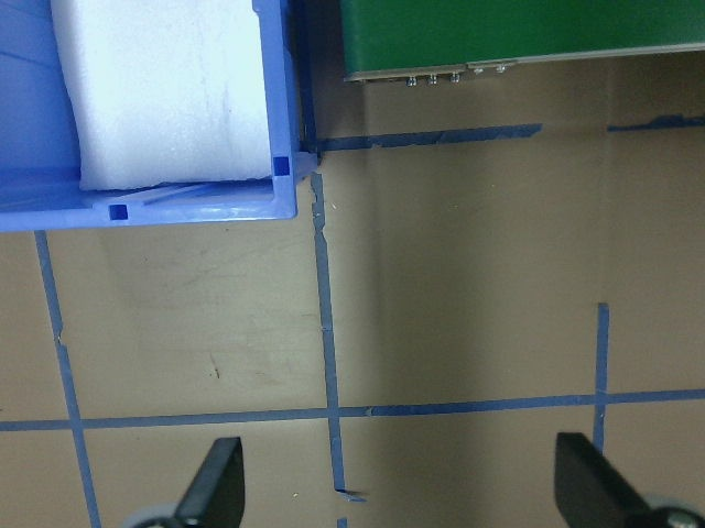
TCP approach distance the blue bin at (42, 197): 0.206 m
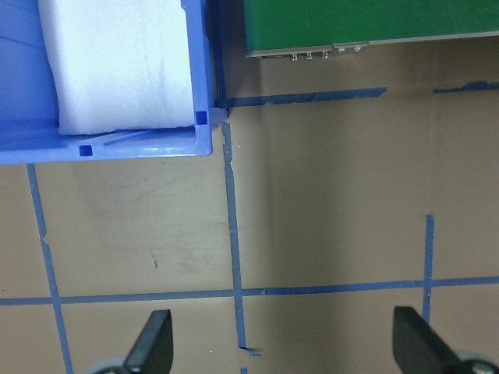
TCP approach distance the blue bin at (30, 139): 0.203 m
